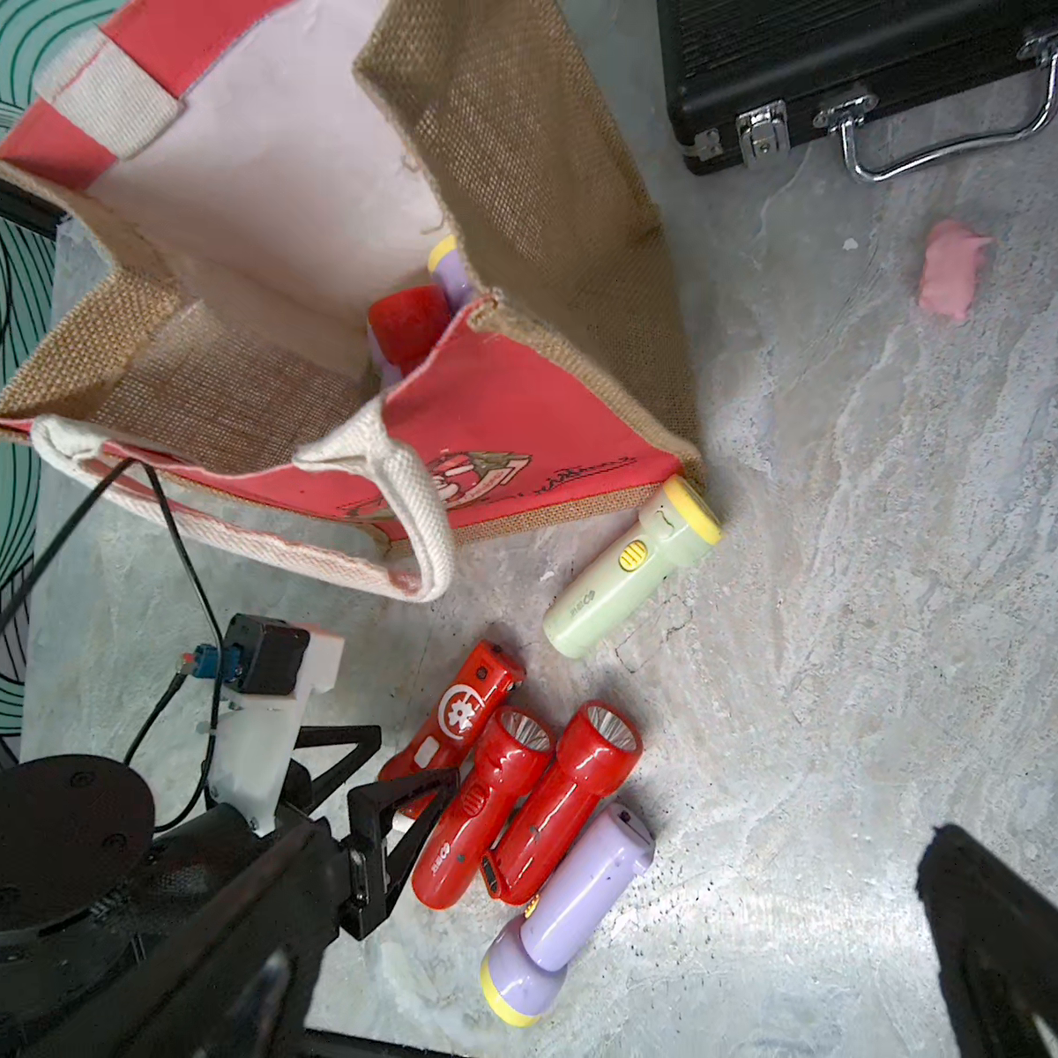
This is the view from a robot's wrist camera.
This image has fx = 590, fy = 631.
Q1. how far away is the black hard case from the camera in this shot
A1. 0.333 m

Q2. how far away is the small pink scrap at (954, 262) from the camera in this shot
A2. 0.317 m

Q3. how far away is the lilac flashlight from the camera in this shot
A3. 0.339 m

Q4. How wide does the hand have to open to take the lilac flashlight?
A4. 0.037 m

